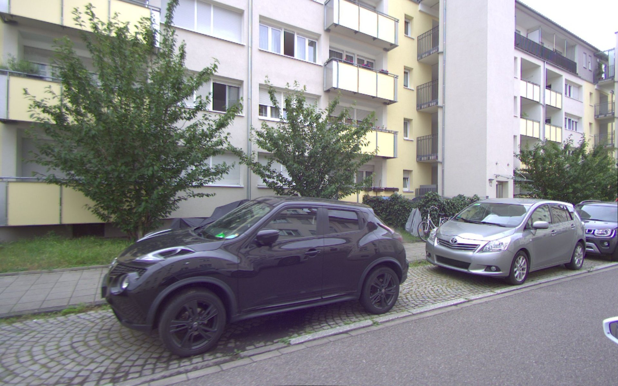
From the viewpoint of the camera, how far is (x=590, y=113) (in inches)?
1190

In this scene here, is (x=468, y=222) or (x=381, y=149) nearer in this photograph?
(x=468, y=222)

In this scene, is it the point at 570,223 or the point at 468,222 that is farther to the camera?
the point at 570,223

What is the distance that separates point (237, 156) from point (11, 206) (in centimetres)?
696

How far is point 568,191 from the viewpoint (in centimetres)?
1996

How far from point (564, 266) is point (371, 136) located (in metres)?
9.41

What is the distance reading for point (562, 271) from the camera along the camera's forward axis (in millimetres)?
6914

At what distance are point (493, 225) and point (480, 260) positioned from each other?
784 millimetres

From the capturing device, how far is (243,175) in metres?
12.8

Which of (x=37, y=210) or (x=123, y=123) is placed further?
(x=37, y=210)

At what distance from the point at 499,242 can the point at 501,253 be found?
211 mm

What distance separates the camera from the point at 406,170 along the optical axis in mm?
17971

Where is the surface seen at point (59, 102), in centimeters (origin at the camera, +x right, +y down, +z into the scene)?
(-725, -258, 913)

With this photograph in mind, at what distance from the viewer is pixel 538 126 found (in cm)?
2516

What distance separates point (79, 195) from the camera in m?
9.41

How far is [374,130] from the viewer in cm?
1530

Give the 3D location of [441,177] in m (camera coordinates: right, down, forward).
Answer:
(6.69, -0.87, 16.29)

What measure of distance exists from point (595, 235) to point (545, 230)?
3595mm

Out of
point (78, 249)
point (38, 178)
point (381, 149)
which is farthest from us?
point (381, 149)

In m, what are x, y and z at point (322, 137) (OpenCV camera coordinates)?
(0.34, -1.70, 9.72)

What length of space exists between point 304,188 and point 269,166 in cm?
168

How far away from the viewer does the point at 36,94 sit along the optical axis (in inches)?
351

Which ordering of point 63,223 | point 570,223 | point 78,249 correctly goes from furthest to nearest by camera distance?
point 63,223, point 570,223, point 78,249
